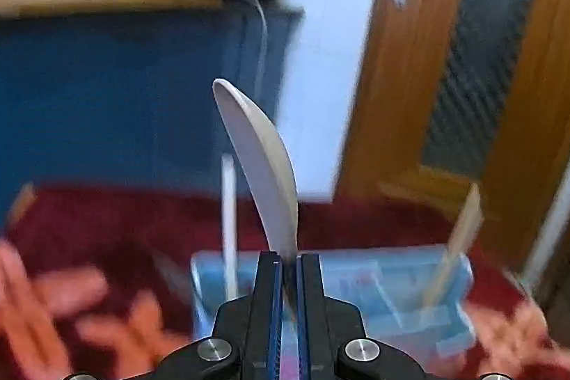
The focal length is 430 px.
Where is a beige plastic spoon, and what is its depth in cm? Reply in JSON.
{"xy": [261, 164], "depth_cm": 11.2}
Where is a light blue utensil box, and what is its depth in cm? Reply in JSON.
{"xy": [372, 303], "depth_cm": 28.6}
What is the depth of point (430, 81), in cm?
141.8
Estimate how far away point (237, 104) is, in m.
0.108
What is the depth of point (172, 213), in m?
0.473
